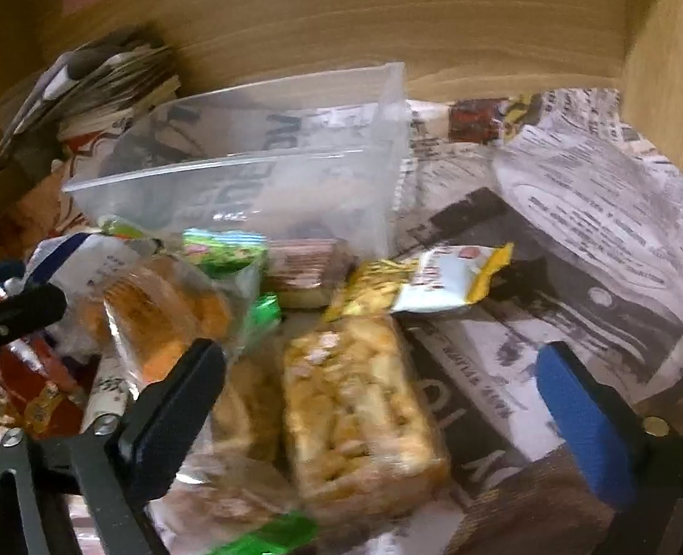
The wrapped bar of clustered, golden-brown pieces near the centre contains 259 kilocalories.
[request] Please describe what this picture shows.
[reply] The picture shows several wrapped snacks and an empty clear plastic container on a newspaper-lined surface with wooden walls, with dark gripper fingers visible in the foreground.
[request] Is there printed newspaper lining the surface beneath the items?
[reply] Yes, there is.
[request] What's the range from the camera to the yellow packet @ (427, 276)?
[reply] 6.3 in.
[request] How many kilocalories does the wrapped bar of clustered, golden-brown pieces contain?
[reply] 259 kilocalories
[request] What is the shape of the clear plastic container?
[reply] Rectangular and box-like
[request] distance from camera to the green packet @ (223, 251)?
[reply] 7.2 in.
